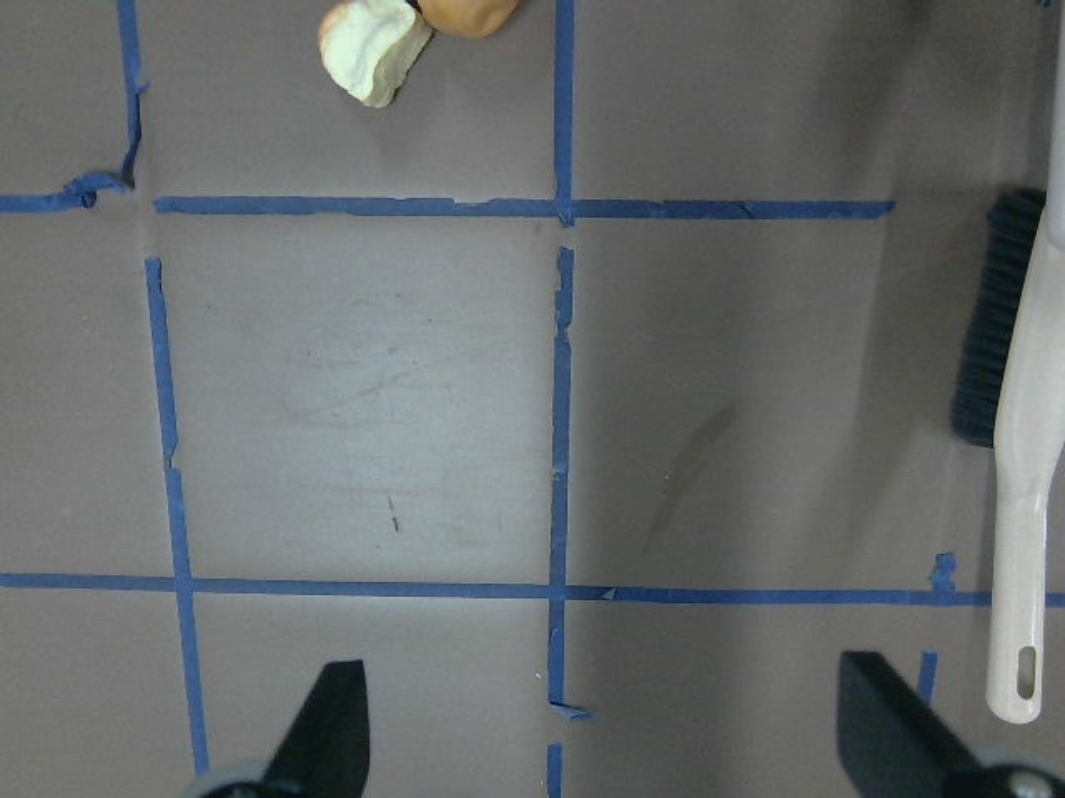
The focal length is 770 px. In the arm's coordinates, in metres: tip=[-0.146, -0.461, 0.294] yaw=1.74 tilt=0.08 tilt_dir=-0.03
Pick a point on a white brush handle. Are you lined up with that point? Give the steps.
White brush handle: at (1029, 423)
Spot straight below the gripper: (569, 398)
Gap right in the picture ≈ 0.236 m
Gap up in the picture ≈ -0.006 m
Picture right, in the arm's axes = (cos(yaw), sin(yaw)) = (cos(1.74), sin(1.74)) = (-0.168, 0.986)
Picture up, in the arm's axes = (-sin(yaw), cos(yaw)) = (-0.986, -0.168)
Move = gap right × picture right + gap up × picture up = 0.236 × (-0.168, 0.986) + (-0.006) × (-0.986, -0.168) = (-0.034, 0.234) m
Target = tip + move = (-0.146, -0.461) + (-0.034, 0.234) = (-0.180, -0.227) m
Length of the move = √((-0.034)² + 0.234²) = 0.236 m
Lined up (within 0.02 m)? 0.236 ≥ 0.02, so no
